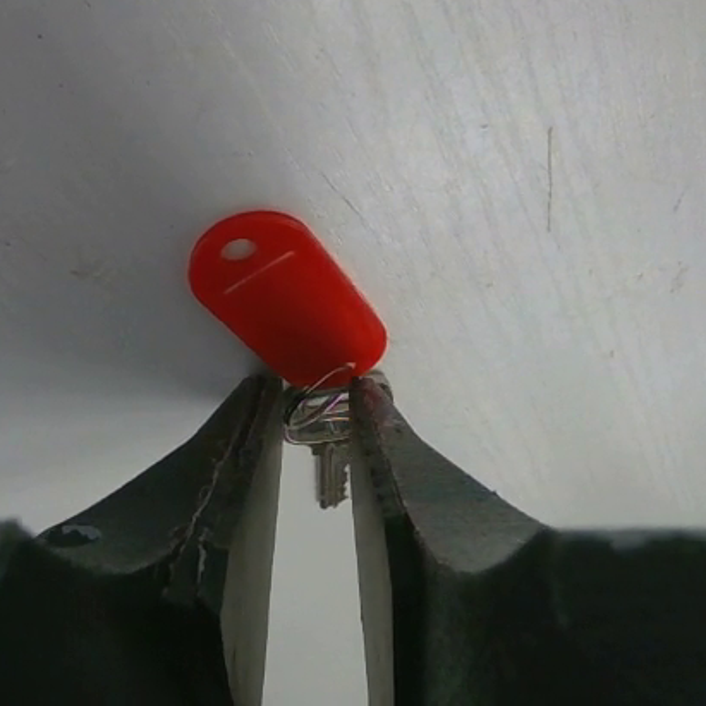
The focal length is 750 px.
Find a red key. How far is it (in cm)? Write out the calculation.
Location: (272, 286)
Edges: (246, 342), (331, 257)
Size in pixels = √((331 − 246)² + (342 − 257)²) = 120 px
True size ≈ 2.1 cm
Distance = focal length × true size / size in pixels = 750 × 2.1 / 120 = 13.1 cm
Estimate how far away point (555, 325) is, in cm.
16.0
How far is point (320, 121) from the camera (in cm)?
10.8
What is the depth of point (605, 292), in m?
0.156
